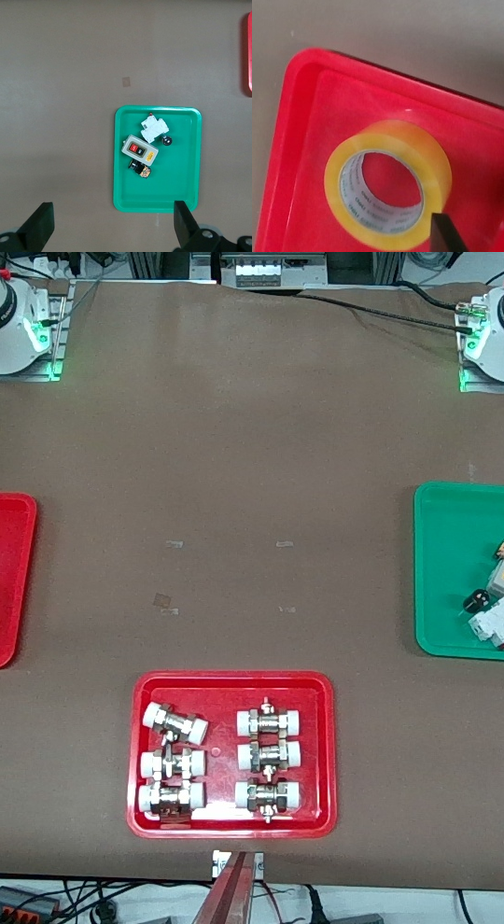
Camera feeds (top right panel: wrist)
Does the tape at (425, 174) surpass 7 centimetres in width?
yes
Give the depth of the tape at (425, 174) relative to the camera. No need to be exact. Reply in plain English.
The range from the camera to the tape at (425, 174) is 28 centimetres.
